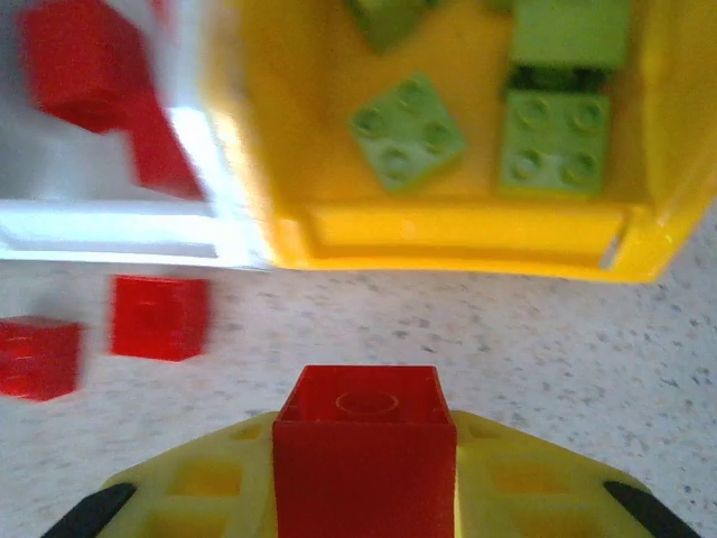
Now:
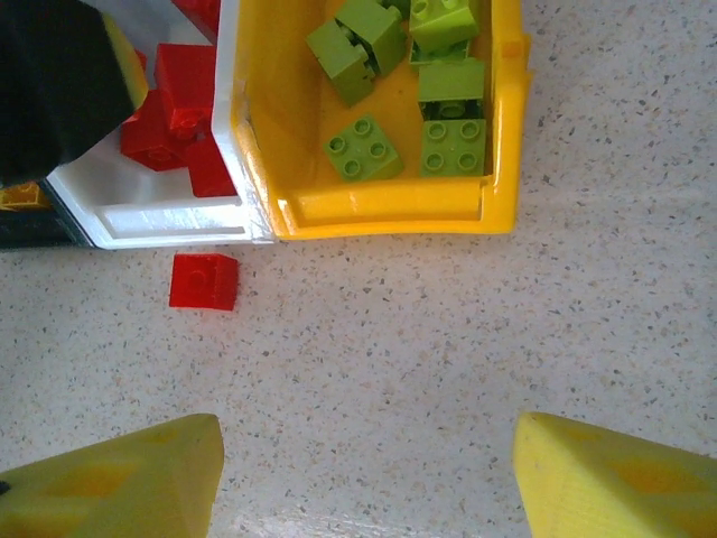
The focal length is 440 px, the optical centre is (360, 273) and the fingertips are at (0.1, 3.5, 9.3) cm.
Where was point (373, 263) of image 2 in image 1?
[411, 297]
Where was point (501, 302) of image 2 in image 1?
[594, 363]
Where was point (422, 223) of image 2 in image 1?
[512, 262]
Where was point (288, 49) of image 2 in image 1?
out of view
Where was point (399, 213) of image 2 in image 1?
[480, 249]
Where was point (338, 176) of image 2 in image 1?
[372, 174]
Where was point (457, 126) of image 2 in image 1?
[567, 106]
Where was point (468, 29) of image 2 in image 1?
out of view
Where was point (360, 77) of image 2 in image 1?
[406, 8]
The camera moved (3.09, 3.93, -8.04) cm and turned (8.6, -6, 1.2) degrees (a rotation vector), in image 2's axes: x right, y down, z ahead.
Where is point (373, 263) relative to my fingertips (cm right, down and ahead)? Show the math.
Same point in image 1: (411, 297)
Lens distortion: small
Without the rotation = (411, 297) rotated by (-8.6, 6, -1.2) degrees = (461, 364)
Disparity in y = 364 - 263 = 101 px
Pixels from centre = 364 - 273 = 91 px
Depth = (focal length * move down - pixels from centre * move ahead) / disparity = (440 * 3.93 - 91 * (-8.04)) / 101 = (1729.2 - (-731.64)) / 101 = 2460.84 / 101 = 24.4 cm
Right of the camera = (x - centre x) * depth / focal length = (373 - 360) * 24.4 / 440 = 0.7 cm
Down from the camera = (y - centre y) * depth / focal length = (263 - 273) * 24.4 / 440 = -0.6 cm
From the fingertips = (right, down, depth) - fingertips = (0.7, -0.6, 24.4) - (0.1, 3.5, 9.3) = (0.6, -4.1, 15.1) cm
If I closed now, would that point be between the fingertips? no
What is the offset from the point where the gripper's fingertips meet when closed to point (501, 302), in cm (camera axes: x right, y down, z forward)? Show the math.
Same point in image 1: (594, 363)
Lens distortion: small
Without the rotation = (594, 363) rotated by (-8.6, 6, -1.2) degrees = (672, 437)
Disparity in x = 672 - 501 = 171 px
Pixels from centre = 672 - 360 = 312 px
Depth = (focal length * move right - pixels from centre * move ahead) / disparity = (440 * 3.09 - 312 * (-8.04)) / 171 = (1359.6 - (-2508.48)) / 171 = 3868.08 / 171 = 22.6 cm
Right of the camera = (x - centre x) * depth / focal length = (501 - 360) * 22.6 / 440 = 7.2 cm
Down from the camera = (y - centre y) * depth / focal length = (302 - 273) * 22.6 / 440 = 1.5 cm
From the fingertips = (right, down, depth) - fingertips = (7.2, 1.5, 22.6) - (0.1, 3.5, 9.3) = (7.1, -2.0, 13.3) cm
If I closed now, would that point be between the fingertips? no
